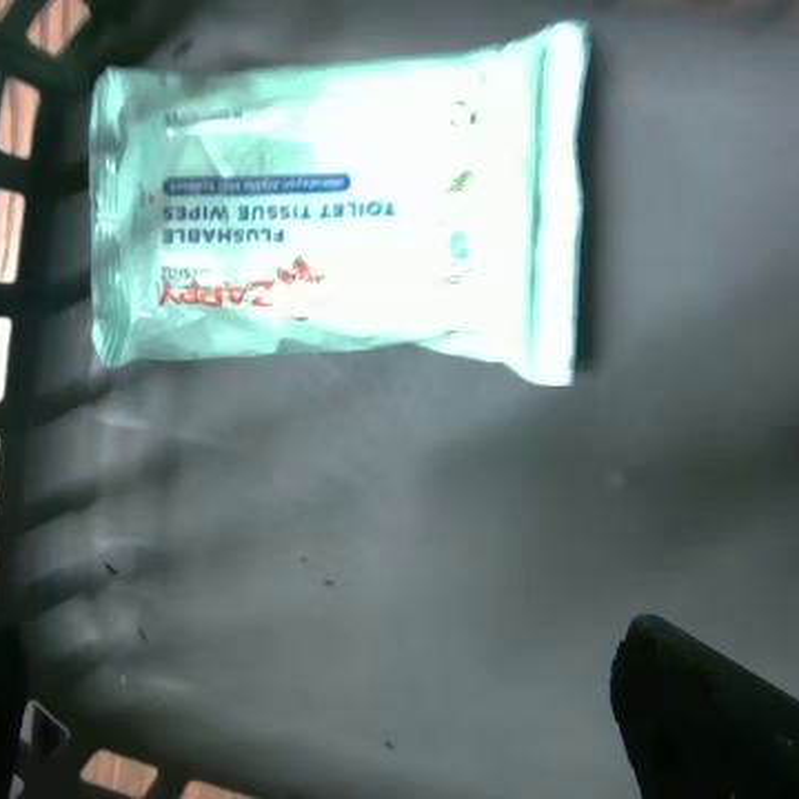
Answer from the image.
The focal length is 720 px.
1. Distance from the end of the fingers to the pale green bag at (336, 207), please. In cm, please. Round it.
Estimated at 12 cm.
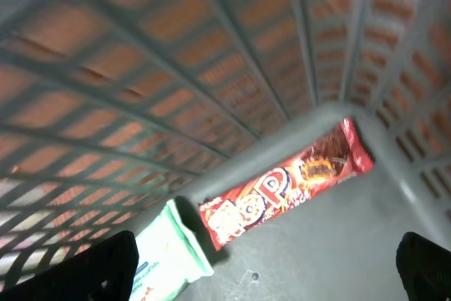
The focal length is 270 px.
2. Distance from the end of the fingers to the pale green bag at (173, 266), please. In cm, please. Round it.
Estimated at 20 cm.
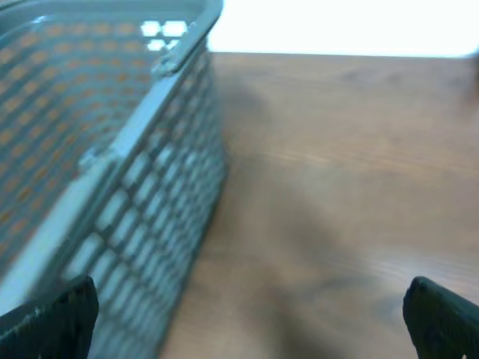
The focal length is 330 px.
3. Distance from the end of the fingers to the basket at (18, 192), please. In cm, please. Round it.
Estimated at 44 cm.
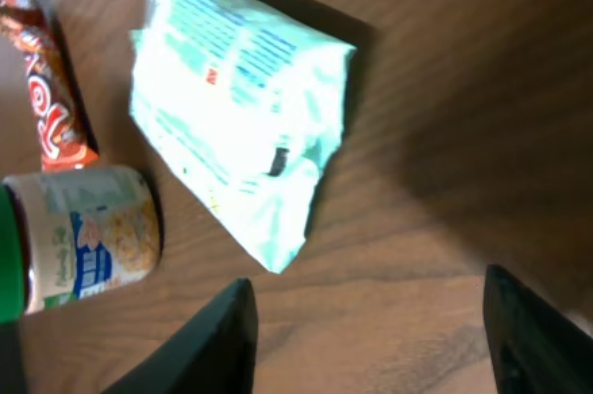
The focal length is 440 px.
4. Distance from the end of the fingers to the crinkled packet at (239, 72), please. In cm, please. Round it.
Estimated at 8 cm.
